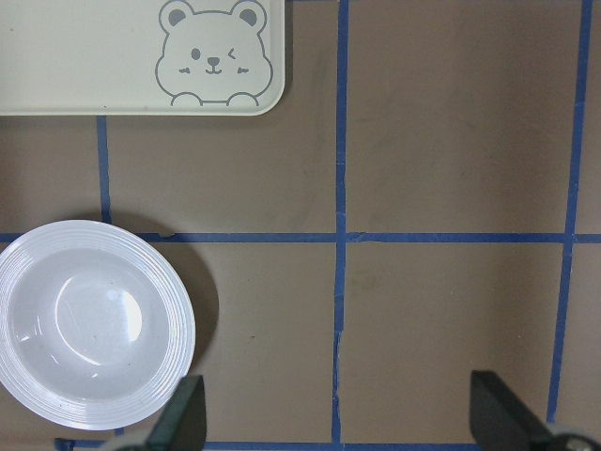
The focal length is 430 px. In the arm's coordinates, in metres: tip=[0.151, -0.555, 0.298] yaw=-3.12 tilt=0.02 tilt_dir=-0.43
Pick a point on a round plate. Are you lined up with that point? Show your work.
Round plate: pixel (97, 315)
Spot straight below the gripper: (321, 257)
Offset right in the image ~ -0.240 m
Offset up in the image ~ -0.059 m
Image right, in the arm's axes = (cos(yaw), sin(yaw)) = (cos(-3.12), sin(-3.12)) = (-1.000, -0.022)
Image up, in the arm's axes = (-sin(yaw), cos(yaw)) = (0.022, -1.000)
Move = offset right * image right + offset up * image up = -0.240 * (-1.000, -0.022) + (-0.059) * (0.022, -1.000) = (0.239, 0.064) m
New position = tip + move = (0.151, -0.555) + (0.239, 0.064) = (0.390, -0.491) m
Length of the move = sqrt(0.239**2 + 0.064**2) = 0.247 m
Lined up (within 0.02 m)? 0.247 >= 0.02, so no
